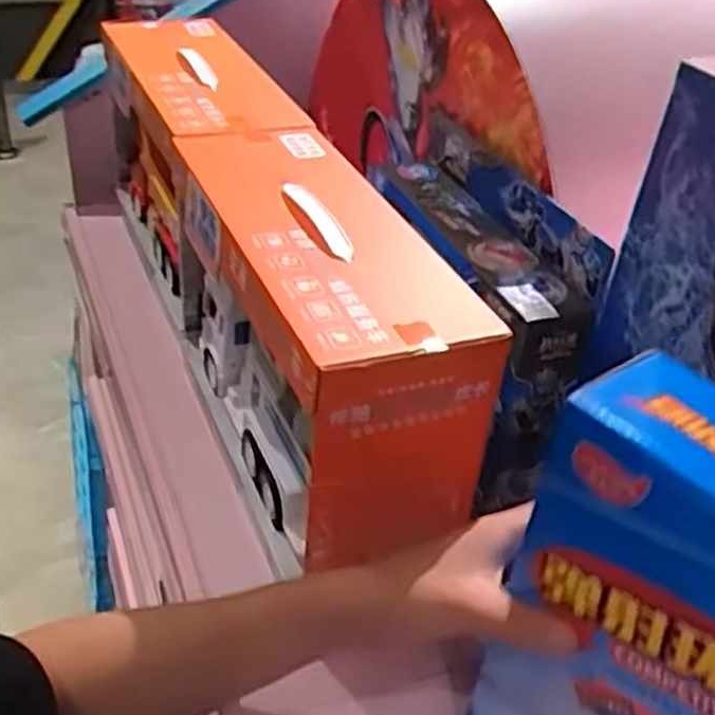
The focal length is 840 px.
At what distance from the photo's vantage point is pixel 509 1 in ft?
2.73

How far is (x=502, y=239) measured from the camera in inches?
25.77

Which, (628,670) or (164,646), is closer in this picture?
(628,670)

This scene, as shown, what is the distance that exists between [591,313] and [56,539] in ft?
5.93

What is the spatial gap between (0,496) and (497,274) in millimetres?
1873

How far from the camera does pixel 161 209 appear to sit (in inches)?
35.73

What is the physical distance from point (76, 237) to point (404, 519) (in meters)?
0.66

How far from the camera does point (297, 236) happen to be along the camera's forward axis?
568 mm

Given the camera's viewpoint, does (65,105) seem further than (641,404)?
Yes

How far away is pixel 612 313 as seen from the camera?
58.7cm

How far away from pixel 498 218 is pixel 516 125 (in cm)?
7.4

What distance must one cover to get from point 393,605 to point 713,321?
0.26m

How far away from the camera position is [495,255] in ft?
2.09

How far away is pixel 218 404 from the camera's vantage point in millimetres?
728

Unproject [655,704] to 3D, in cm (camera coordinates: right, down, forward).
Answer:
(13.6, 15.8, 37.8)

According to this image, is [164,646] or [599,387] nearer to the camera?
[599,387]

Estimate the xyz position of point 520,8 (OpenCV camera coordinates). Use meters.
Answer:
(0.164, -0.349, 0.845)

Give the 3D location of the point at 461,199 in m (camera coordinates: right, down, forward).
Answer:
(0.088, -0.133, 0.707)

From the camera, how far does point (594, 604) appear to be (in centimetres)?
38.8

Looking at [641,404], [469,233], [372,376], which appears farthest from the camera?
[469,233]

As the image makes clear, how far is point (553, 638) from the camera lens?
414 millimetres

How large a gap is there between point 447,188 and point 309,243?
20.7 cm

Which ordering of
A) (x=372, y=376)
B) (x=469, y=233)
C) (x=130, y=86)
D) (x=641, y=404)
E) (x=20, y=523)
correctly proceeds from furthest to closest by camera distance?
(x=20, y=523), (x=130, y=86), (x=469, y=233), (x=372, y=376), (x=641, y=404)
